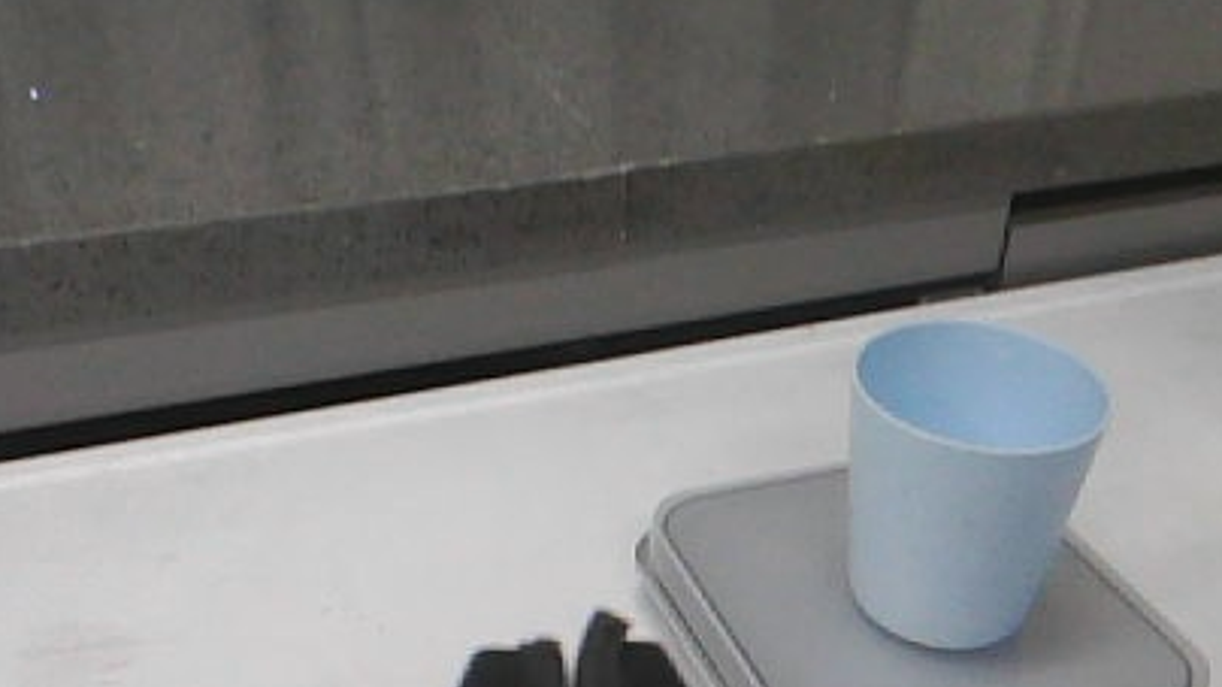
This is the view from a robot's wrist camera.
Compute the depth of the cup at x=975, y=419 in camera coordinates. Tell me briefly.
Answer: From the lens, the cup at x=975, y=419 is about 480 mm away.
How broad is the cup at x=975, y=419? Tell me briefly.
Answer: From the image, the width of the cup at x=975, y=419 is estimated at 66 mm.
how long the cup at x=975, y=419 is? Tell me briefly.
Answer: At its longest, the cup at x=975, y=419 measures roughly 103 mm.
